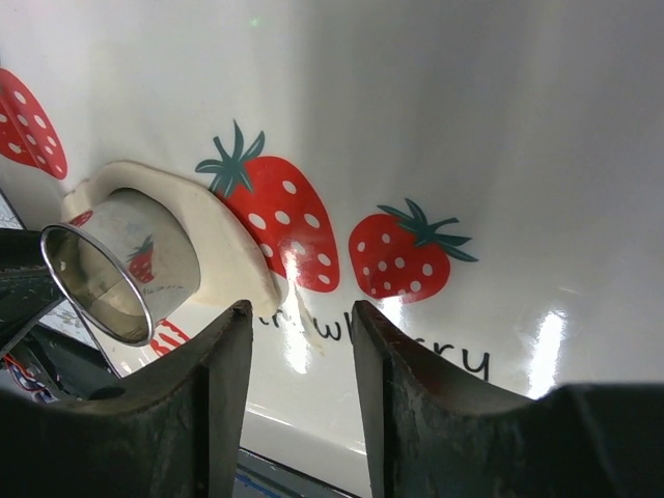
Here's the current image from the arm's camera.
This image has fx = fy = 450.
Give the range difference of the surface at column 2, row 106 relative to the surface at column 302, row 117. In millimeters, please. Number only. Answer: 69
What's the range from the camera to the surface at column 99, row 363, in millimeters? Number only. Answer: 341
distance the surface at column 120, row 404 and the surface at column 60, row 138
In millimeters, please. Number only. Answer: 168
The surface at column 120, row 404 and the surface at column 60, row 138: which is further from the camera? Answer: surface at column 60, row 138
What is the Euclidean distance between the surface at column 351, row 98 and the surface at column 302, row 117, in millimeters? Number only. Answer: 17
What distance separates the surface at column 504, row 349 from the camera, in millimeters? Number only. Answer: 139
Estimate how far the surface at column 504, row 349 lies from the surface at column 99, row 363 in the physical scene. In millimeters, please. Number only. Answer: 316
